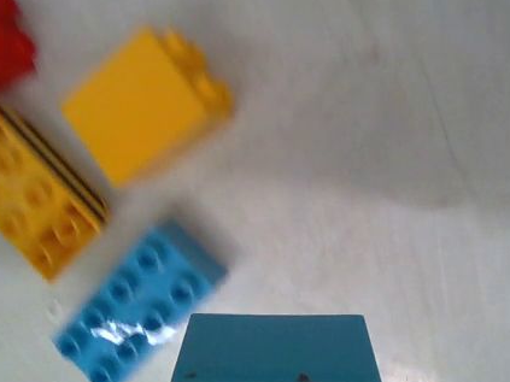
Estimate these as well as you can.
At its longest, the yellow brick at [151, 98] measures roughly 2 in.
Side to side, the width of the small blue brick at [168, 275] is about 1 in.
